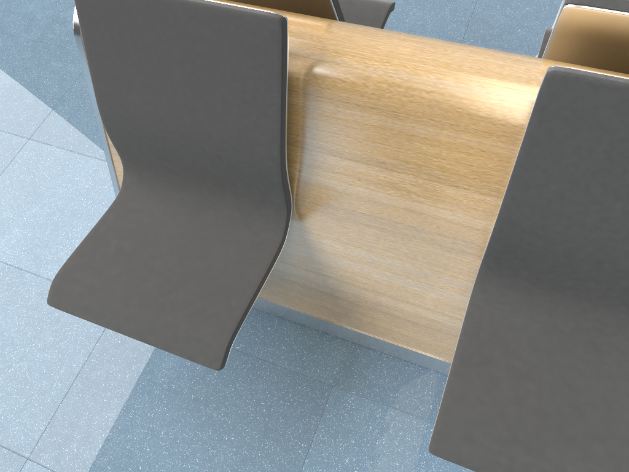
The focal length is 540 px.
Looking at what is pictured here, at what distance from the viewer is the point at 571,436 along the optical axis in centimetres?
106

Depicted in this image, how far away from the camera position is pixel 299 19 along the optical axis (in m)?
1.17

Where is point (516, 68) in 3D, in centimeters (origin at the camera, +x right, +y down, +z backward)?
(39, -32, -104)

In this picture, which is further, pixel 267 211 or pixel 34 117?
pixel 34 117

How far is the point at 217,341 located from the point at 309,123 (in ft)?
1.73

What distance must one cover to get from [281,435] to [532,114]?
1.06 m

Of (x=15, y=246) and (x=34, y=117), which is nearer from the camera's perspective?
(x=15, y=246)

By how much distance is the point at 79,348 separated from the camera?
1.69 m

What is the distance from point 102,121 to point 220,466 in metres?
0.98

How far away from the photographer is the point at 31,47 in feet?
8.01

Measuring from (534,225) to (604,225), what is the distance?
0.12 metres

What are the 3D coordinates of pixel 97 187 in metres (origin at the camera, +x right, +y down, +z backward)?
(-0.80, -0.18, -2.00)

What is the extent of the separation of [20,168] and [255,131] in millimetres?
1345

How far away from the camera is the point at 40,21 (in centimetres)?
253

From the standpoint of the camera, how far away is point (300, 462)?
4.81 feet

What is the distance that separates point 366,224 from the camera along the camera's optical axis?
51.9 inches

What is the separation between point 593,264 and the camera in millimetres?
1070

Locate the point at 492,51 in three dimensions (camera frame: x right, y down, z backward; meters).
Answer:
(0.35, -0.37, -1.08)

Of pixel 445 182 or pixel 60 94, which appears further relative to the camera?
pixel 60 94

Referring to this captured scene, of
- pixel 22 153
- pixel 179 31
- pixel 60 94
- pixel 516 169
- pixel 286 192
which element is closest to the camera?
pixel 516 169

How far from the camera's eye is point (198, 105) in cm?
120

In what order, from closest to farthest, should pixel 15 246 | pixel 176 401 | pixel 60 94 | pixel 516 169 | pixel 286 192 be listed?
pixel 516 169 < pixel 286 192 < pixel 176 401 < pixel 15 246 < pixel 60 94

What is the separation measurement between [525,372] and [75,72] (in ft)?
6.97
